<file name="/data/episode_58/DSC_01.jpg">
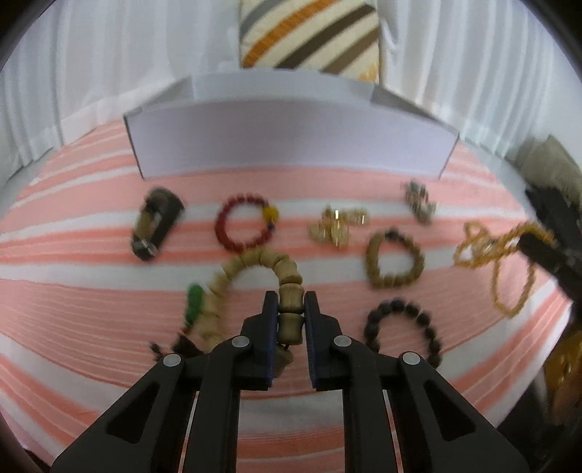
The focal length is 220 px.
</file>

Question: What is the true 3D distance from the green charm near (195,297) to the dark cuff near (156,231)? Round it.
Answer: Around 3 in.

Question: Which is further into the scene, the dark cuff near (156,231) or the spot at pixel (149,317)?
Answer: The dark cuff near (156,231).

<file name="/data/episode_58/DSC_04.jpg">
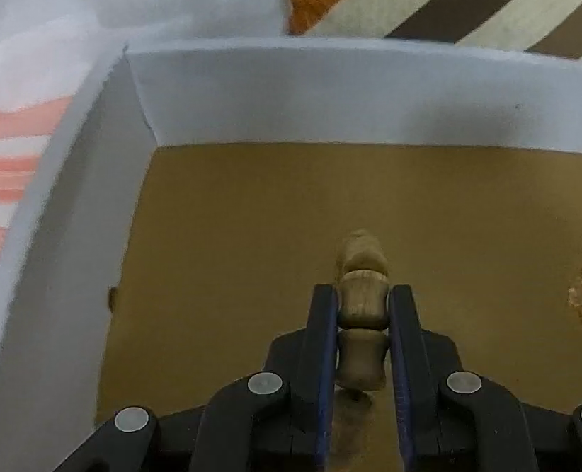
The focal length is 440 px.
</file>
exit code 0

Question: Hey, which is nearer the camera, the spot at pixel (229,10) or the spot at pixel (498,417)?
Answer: The spot at pixel (498,417).

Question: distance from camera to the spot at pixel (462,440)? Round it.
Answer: Around 3 in.

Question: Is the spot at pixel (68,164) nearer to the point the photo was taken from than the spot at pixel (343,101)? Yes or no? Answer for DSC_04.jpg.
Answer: Yes.

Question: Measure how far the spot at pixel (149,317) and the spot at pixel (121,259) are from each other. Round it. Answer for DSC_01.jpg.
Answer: Around 3 in.

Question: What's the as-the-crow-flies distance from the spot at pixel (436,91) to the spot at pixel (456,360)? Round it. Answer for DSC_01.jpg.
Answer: Around 31 in.

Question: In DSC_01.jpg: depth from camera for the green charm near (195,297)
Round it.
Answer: Around 6 in.

